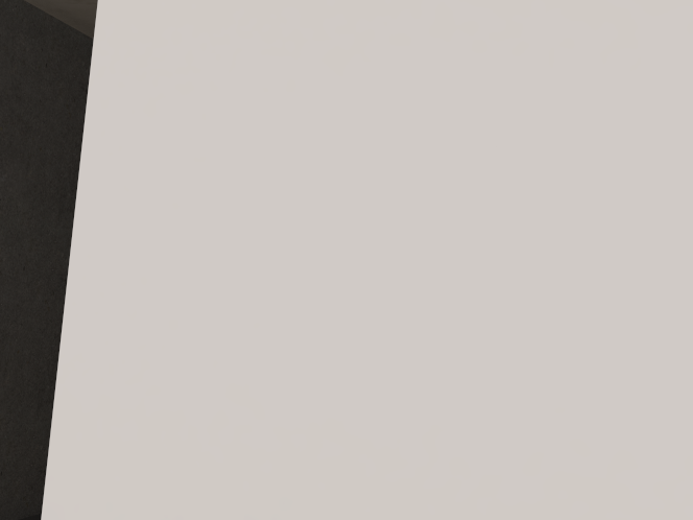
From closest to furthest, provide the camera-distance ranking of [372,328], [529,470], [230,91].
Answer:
[529,470], [372,328], [230,91]

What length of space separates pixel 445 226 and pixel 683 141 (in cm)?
39

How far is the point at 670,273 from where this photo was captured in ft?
4.76

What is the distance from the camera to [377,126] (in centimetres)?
162

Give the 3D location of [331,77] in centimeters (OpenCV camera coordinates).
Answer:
(-3, -32, 165)

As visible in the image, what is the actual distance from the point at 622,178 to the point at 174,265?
802mm

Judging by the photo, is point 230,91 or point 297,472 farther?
point 230,91

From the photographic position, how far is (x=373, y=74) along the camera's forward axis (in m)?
1.63

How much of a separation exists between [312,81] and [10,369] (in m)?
3.29

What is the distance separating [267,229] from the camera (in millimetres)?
1662

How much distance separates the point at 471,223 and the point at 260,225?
15.0 inches

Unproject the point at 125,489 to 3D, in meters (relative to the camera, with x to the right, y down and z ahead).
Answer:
(-0.41, 0.43, 1.70)

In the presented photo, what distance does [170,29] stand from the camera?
1.76 meters

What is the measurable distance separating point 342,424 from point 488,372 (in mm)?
268

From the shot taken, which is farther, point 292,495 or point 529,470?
point 292,495

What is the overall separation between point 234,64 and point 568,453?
35.5 inches

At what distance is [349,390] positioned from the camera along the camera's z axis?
159cm

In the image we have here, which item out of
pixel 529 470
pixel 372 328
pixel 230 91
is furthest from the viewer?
pixel 230 91

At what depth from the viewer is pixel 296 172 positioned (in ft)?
5.43

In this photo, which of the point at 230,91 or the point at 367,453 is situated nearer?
the point at 367,453

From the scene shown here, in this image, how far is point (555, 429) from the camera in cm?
148

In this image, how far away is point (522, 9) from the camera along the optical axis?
1.56 meters

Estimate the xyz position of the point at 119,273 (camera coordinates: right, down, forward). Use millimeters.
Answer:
(-431, 25, 1745)
